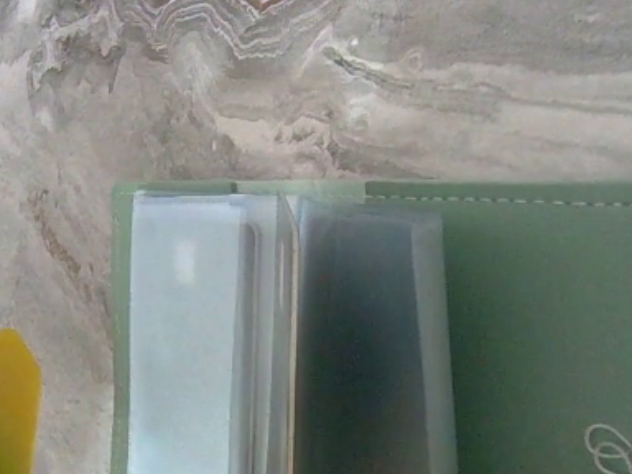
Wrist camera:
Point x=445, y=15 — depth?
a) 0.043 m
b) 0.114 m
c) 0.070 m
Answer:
b)
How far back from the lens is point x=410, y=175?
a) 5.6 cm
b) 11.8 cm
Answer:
b)
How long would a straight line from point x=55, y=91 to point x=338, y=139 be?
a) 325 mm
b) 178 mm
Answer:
b)
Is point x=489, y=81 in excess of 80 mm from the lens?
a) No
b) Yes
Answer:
b)
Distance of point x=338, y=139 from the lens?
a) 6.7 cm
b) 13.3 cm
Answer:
b)
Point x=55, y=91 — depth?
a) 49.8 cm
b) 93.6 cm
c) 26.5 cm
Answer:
c)
